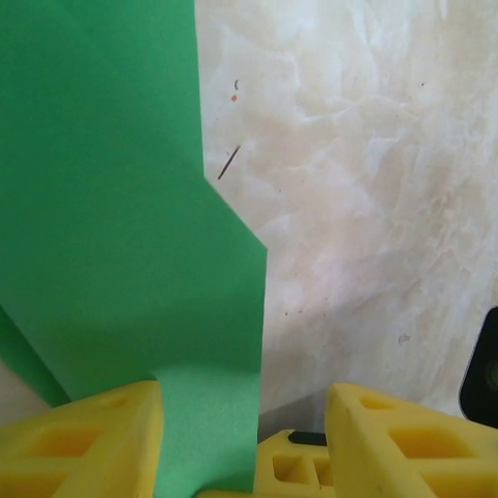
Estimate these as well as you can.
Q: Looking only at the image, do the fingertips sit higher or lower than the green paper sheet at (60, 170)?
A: lower
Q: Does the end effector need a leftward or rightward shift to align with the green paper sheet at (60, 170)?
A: left
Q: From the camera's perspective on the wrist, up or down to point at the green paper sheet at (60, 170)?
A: up
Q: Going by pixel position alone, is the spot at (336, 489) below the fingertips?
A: yes
